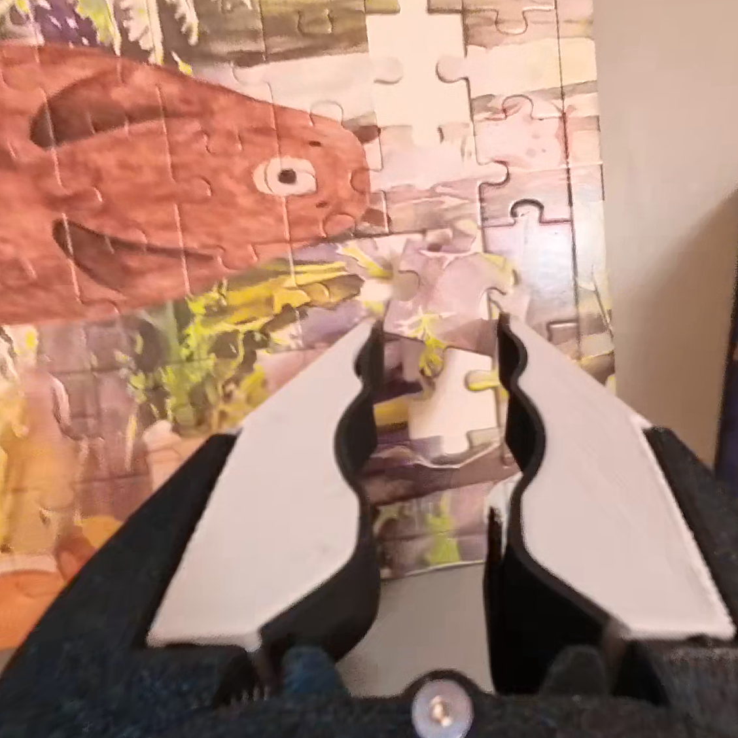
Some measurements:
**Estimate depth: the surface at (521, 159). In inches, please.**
About 6.8 in.

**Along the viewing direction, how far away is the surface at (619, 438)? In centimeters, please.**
About 8.5 cm.

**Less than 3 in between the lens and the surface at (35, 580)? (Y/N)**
N.

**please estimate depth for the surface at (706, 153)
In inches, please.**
About 6.8 in.

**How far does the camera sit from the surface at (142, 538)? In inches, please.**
About 3.1 in.

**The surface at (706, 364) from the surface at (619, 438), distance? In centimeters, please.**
About 12.5 cm.

